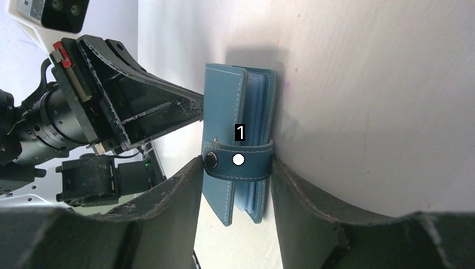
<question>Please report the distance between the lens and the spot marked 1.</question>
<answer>0.135 metres</answer>
